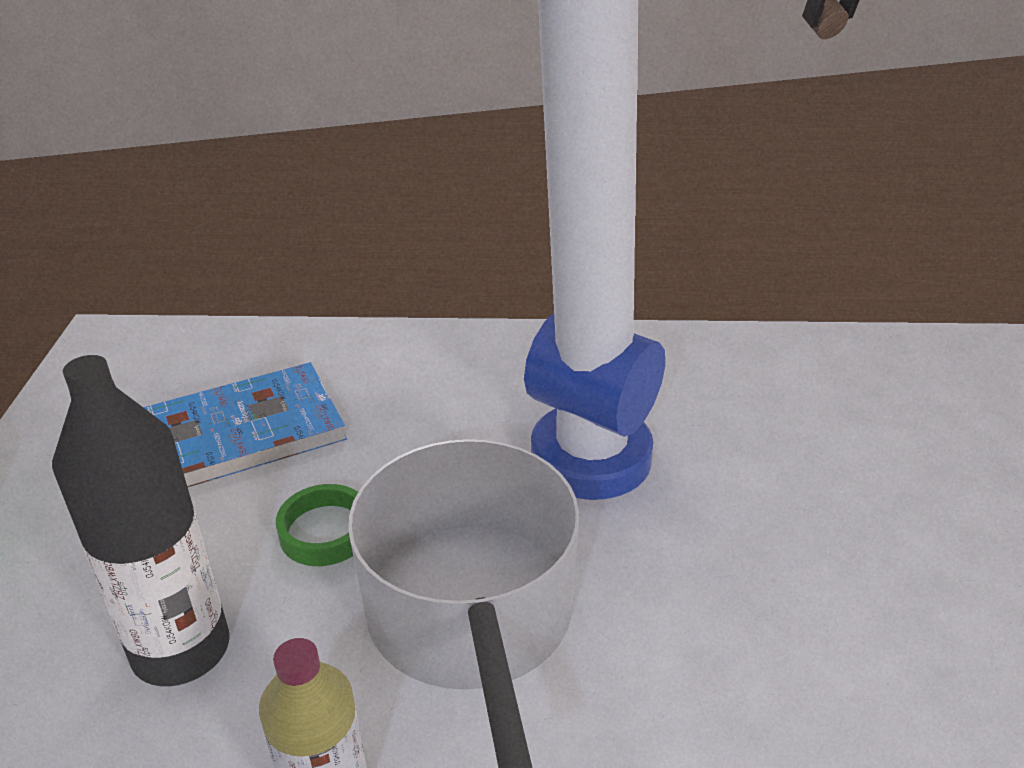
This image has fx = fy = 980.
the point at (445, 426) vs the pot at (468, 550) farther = point at (445, 426)
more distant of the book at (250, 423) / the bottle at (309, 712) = book
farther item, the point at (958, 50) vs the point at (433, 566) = point at (958, 50)
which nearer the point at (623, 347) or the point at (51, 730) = point at (51, 730)
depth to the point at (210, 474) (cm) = 106
